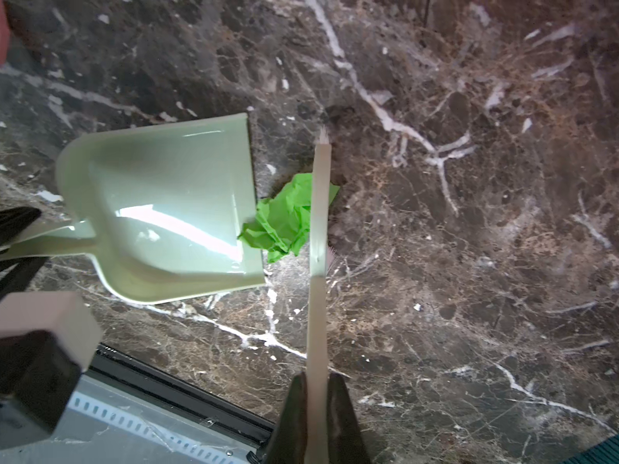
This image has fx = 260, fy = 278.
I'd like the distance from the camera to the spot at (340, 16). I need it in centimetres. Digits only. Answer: 16.4
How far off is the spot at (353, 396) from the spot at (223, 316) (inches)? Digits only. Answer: 6.8
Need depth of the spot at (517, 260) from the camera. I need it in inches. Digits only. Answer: 8.7
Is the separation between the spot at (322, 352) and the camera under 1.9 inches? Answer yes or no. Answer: no
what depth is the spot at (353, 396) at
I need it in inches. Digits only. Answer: 11.6
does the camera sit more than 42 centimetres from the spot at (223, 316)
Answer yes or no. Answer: no
